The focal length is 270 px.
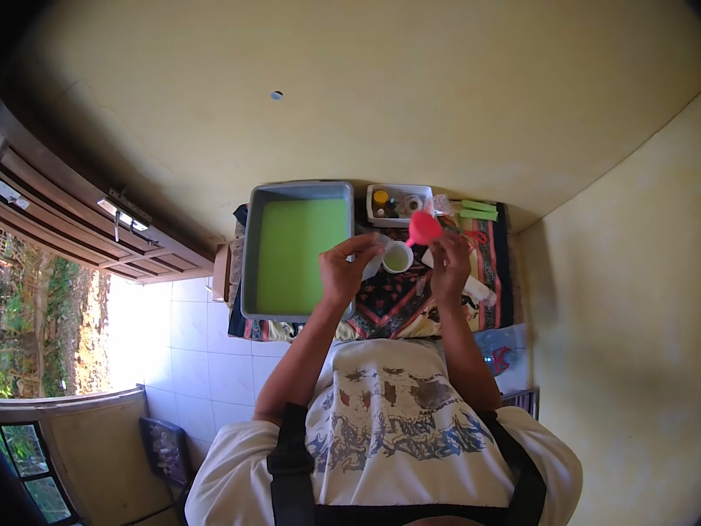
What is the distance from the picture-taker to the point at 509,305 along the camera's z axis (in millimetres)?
809

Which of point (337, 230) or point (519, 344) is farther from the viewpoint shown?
point (519, 344)

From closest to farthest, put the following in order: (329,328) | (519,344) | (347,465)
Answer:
(347,465)
(329,328)
(519,344)

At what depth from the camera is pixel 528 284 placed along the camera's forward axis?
1.140 meters

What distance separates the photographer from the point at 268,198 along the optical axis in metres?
0.802

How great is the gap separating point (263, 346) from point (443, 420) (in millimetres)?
1330

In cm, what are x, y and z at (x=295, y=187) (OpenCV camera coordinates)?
(-16.7, -22.4, 77.7)

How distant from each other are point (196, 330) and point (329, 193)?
1.315 metres

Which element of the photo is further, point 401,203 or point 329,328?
point 401,203

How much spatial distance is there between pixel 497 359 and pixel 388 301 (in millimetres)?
599

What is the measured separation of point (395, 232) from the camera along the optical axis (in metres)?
0.858

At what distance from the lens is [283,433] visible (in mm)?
288

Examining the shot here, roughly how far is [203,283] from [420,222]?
1473 millimetres

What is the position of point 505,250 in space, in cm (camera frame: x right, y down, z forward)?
(54.9, -4.4, 84.6)

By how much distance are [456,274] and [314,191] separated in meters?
0.491

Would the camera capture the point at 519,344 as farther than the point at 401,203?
Yes

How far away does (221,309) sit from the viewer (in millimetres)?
1491

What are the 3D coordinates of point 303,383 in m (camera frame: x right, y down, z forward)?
(-0.082, 0.205, 0.423)

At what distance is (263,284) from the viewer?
86.2 cm

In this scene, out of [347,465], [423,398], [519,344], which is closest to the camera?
[347,465]

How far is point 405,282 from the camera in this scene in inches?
32.21

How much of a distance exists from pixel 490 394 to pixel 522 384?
959 millimetres

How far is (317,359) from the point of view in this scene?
1.440ft
